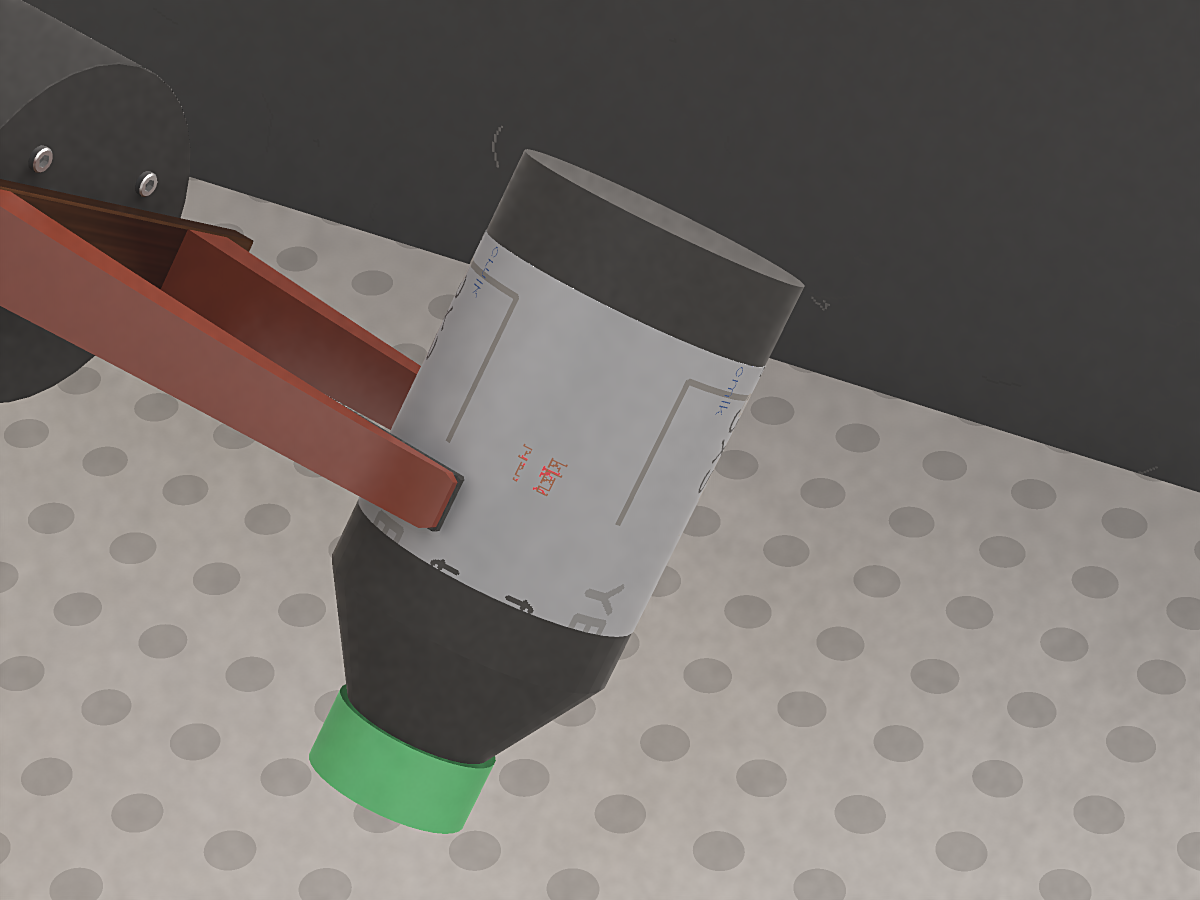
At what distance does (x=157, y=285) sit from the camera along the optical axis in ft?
1.744

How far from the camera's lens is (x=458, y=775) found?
1.518ft

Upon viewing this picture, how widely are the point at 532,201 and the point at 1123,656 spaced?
302mm

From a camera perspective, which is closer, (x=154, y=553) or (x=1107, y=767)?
(x=1107, y=767)

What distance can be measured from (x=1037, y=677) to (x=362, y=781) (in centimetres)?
27.0

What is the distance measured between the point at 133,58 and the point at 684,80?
18.7 centimetres

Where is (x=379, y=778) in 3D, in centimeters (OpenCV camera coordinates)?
(-3.7, 5.6, 46.0)

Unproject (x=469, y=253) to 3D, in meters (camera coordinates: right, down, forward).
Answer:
(-0.039, -0.058, 0.807)

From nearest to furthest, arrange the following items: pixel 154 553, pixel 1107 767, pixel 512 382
pixel 512 382 → pixel 1107 767 → pixel 154 553

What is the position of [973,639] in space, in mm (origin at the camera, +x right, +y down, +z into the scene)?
(96, 49, 694)

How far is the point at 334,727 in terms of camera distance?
0.466 m

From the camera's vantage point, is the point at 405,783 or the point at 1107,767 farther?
the point at 1107,767

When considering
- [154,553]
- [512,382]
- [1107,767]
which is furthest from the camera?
[154,553]

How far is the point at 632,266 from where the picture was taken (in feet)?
1.422

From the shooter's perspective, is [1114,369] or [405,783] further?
[1114,369]

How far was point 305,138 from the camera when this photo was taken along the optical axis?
2.651 feet

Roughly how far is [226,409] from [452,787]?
0.075 meters

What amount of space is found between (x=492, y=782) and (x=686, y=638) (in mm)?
69

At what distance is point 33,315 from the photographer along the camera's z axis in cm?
46.1

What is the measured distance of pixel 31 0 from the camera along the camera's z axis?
0.824 meters

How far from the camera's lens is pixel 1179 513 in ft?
2.402

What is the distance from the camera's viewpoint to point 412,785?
460 millimetres
